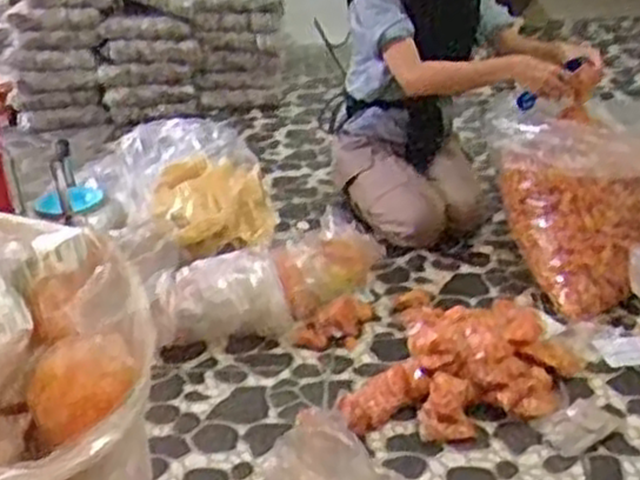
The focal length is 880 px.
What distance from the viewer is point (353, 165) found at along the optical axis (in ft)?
6.69

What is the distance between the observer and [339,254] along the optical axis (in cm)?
174.2

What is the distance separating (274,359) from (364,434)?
0.913 ft

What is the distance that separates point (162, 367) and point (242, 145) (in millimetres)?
878

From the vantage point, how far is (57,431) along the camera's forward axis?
0.83 m

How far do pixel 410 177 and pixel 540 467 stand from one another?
32.01 inches

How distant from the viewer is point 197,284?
162.9cm

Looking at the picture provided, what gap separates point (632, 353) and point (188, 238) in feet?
2.99

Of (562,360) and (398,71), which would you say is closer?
(562,360)

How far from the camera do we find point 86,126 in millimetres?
2859

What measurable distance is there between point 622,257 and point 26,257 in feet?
3.49

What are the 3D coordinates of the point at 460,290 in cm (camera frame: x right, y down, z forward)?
(28.9, 10.3, 181.1)

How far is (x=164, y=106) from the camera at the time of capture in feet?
9.32

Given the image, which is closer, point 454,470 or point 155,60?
point 454,470

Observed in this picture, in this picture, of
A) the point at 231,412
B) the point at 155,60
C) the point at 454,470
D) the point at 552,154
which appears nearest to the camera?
the point at 454,470

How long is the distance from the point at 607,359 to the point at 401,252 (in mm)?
503

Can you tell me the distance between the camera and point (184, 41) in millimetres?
2766

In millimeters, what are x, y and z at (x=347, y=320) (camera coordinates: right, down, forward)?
(52, 152, 1662)

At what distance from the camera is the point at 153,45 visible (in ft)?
9.07

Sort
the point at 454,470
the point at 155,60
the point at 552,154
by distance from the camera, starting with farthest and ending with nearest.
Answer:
the point at 155,60, the point at 552,154, the point at 454,470

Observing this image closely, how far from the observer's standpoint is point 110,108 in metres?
2.82

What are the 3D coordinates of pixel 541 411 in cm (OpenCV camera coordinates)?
(35.1, 27.1, 139.5)

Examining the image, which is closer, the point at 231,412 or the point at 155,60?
the point at 231,412
